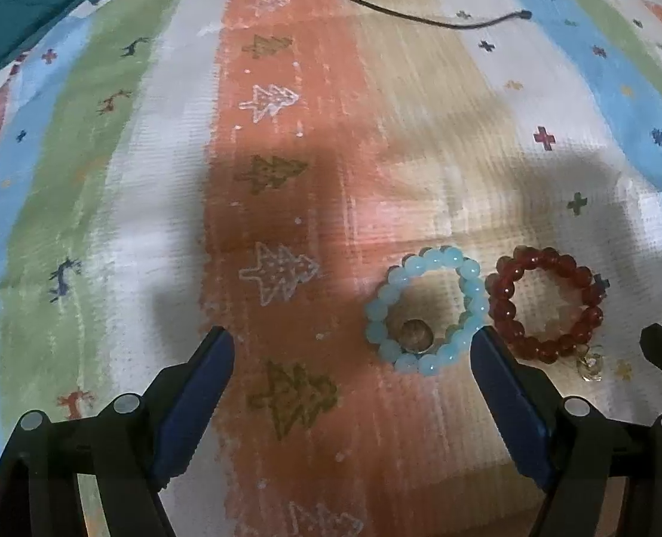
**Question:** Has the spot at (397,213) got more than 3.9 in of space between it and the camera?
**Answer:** yes

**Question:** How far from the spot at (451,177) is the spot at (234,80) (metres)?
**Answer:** 0.175

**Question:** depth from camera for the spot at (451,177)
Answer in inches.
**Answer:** 8.2

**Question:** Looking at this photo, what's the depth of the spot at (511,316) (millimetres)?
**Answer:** 181

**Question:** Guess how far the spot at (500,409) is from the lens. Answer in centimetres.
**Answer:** 8.2

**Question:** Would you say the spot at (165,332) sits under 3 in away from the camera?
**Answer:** no

